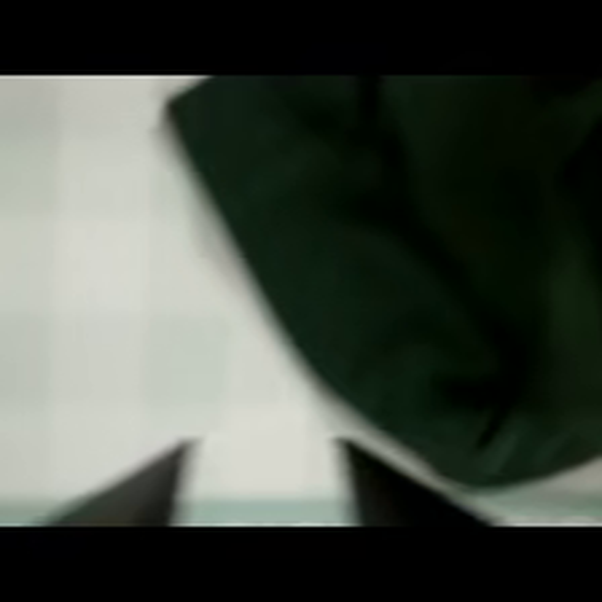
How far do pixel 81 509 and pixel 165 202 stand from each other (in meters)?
0.18

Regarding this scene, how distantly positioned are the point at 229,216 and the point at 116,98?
0.237 feet

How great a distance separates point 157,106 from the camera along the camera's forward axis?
283 mm

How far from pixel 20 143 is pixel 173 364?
121 millimetres

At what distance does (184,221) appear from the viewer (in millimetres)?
289

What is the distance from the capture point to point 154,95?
28.2cm

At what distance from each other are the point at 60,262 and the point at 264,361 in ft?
0.35

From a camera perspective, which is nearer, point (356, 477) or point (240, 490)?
point (356, 477)

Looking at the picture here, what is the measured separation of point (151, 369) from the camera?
0.30 m

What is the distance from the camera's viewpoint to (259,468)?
30.8 centimetres

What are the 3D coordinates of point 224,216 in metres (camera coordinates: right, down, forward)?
(-0.017, -0.055, 0.289)

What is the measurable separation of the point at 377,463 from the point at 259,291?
13.8 centimetres

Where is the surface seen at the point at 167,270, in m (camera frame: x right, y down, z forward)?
(-0.044, -0.030, 0.291)

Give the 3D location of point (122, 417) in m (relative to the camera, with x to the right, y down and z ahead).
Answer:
(-0.067, 0.040, 0.297)

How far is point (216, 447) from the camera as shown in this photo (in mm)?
304

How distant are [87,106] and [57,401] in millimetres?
137

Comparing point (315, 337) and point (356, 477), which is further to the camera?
point (315, 337)

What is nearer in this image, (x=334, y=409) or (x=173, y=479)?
(x=173, y=479)

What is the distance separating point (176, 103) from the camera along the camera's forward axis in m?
0.28

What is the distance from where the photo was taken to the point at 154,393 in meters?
0.30

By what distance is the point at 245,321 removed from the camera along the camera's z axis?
0.974 ft
